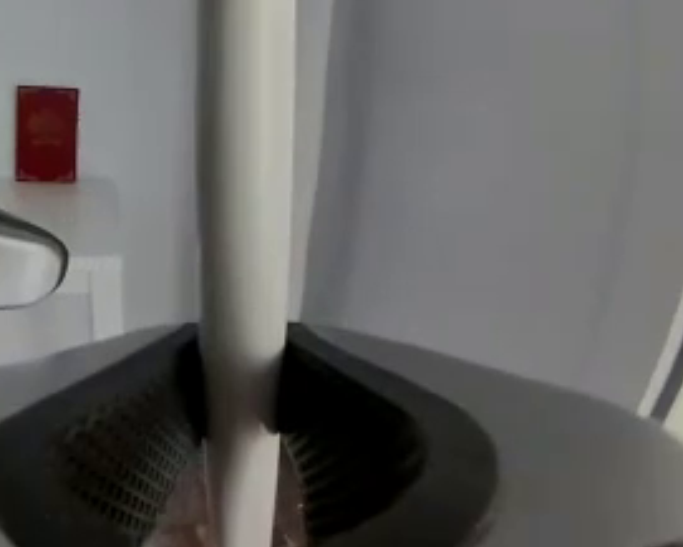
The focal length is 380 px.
### i need the depth for the white handle at (250,8)
(Unit: cm)
6.1

### Is it the spot at pixel (248,437) or the spot at pixel (480,228) that's farther from the camera?
spot at pixel (480,228)

### Between the spot at pixel (437,301) and the spot at pixel (364,225), which is further from where the shot was taken?
spot at pixel (364,225)

### Would the spot at pixel (394,192) be more than 60 cm from the camera in this shot?
Yes

### For this photo, is the spot at pixel (230,182) or the spot at pixel (515,172) closer to the camera?
spot at pixel (230,182)

